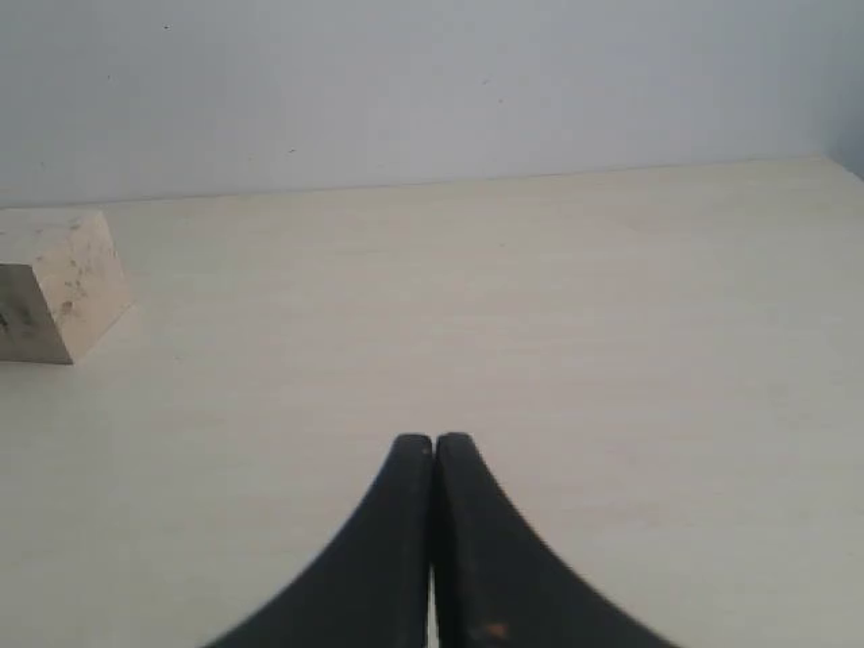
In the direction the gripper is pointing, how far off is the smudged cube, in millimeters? 311 millimetres.
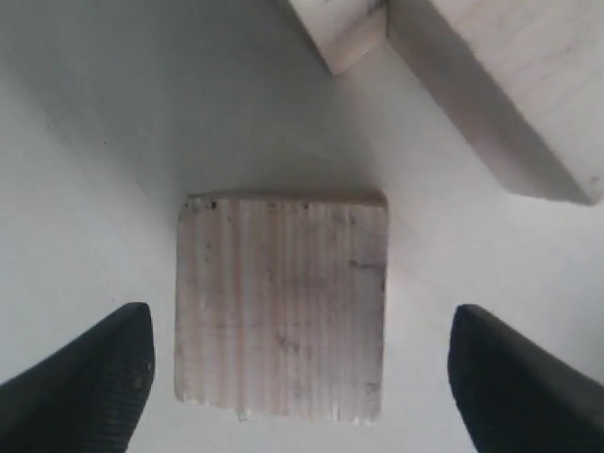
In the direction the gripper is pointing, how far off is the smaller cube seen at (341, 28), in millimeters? 13 millimetres.
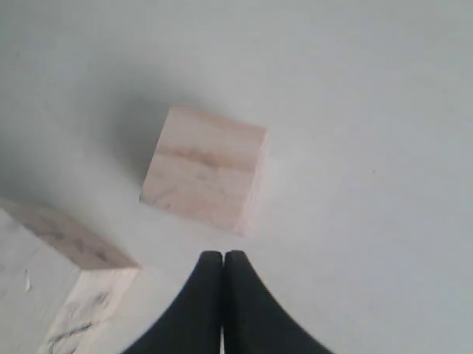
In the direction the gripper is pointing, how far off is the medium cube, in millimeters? 99 millimetres.
